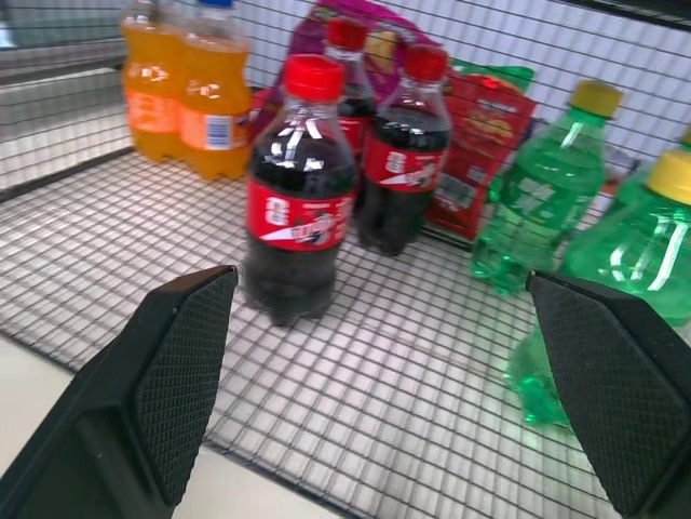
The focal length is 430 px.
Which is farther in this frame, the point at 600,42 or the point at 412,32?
the point at 600,42

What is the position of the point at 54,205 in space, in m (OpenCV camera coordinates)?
(-0.222, -0.041, 0.328)

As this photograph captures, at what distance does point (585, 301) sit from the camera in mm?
77

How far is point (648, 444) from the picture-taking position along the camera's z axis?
0.204 feet

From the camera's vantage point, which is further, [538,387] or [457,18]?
[457,18]

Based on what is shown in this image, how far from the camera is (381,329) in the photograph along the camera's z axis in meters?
0.29

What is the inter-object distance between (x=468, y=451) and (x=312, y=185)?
0.16 metres

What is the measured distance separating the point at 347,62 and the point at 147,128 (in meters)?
0.20

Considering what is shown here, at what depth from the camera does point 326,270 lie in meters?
0.25

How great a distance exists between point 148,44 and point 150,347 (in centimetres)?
37.5

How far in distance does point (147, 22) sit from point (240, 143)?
0.12 m

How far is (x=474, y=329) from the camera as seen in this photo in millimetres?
308

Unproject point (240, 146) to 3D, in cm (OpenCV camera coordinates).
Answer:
(-9.0, -10.2, 38.7)

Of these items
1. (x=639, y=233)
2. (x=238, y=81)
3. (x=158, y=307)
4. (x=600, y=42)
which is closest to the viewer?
(x=158, y=307)

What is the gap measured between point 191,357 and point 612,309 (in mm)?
73

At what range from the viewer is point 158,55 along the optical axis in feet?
1.18

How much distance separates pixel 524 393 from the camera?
24.1 centimetres

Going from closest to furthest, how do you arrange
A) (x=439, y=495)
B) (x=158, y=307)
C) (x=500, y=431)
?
(x=158, y=307)
(x=439, y=495)
(x=500, y=431)

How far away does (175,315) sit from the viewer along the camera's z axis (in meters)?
0.07

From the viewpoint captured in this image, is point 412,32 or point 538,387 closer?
point 538,387

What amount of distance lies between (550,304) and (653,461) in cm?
3.5

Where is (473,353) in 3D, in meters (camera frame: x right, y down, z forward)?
(0.090, 0.064, 0.288)

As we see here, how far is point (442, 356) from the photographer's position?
0.28 m
